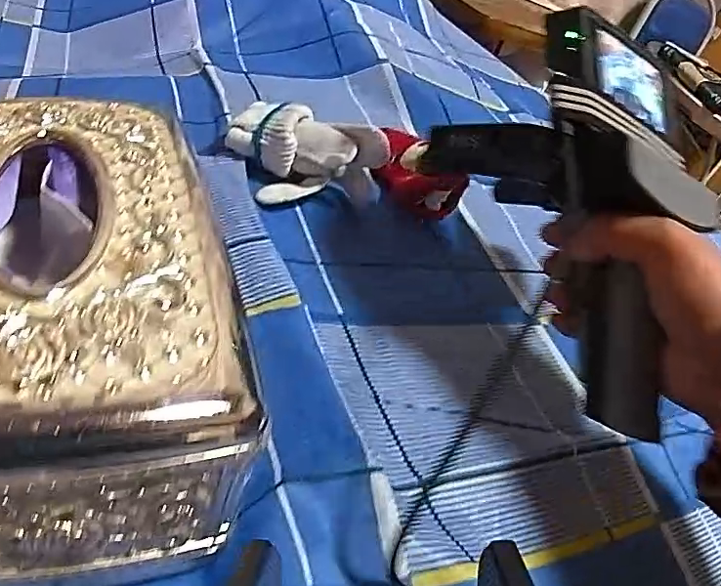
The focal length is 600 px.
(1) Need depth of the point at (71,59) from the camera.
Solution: 52.7 centimetres
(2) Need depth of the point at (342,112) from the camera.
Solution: 51.5 centimetres
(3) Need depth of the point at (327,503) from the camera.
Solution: 22.1 centimetres
